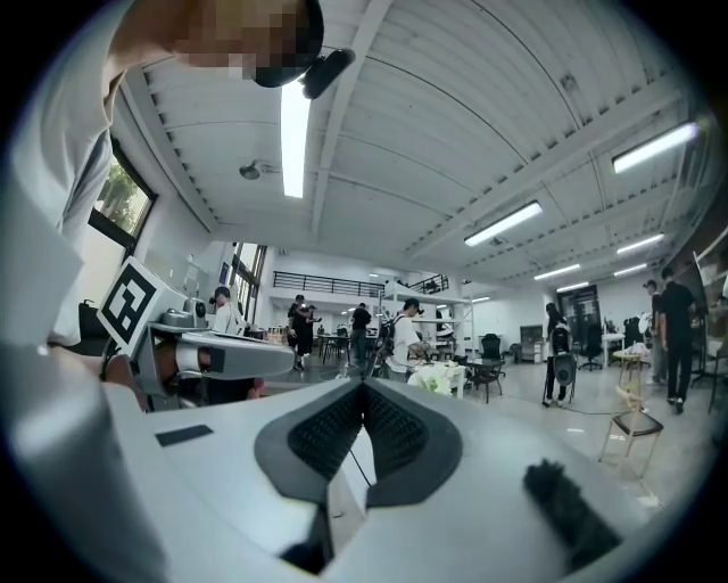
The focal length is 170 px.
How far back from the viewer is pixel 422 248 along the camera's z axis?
306.9cm

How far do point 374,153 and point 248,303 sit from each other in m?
5.885

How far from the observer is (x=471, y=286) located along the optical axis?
5177 mm

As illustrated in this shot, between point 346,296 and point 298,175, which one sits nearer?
point 298,175

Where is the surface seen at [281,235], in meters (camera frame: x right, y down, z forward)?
(-1.510, -1.007, 2.748)

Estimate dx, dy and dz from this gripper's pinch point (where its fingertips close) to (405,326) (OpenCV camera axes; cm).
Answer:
(46.6, 35.4, 189.4)

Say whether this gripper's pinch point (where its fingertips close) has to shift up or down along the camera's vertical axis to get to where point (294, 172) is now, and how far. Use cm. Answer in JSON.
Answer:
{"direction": "up", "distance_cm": 113.6}

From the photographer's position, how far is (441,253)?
11.795 feet

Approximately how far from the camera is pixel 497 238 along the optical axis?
2213 millimetres

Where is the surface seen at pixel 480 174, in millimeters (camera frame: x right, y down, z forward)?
(1316, -1366, 1541)

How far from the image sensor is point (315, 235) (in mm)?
2728

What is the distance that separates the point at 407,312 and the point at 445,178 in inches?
67.51

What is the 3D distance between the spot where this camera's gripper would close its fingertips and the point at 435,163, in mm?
2146

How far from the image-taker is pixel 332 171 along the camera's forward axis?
5.517ft

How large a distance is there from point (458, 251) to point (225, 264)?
512.2cm

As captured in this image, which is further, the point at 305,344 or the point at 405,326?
the point at 305,344

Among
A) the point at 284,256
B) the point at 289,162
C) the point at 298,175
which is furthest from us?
the point at 284,256

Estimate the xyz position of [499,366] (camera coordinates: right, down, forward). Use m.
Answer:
(2.309, 1.285, 2.404)

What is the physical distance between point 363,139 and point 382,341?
2.226 m

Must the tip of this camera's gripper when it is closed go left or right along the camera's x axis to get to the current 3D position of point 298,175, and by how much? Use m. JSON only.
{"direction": "left", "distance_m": 0.624}

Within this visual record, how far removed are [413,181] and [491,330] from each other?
17.710 feet

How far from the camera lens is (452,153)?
135.9cm

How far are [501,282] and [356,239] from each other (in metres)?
4.547

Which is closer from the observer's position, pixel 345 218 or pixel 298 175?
pixel 298 175

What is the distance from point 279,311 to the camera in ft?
18.057

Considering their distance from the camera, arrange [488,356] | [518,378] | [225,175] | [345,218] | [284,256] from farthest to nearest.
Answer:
[284,256] → [488,356] → [518,378] → [345,218] → [225,175]

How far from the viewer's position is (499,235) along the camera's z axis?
8.562 ft
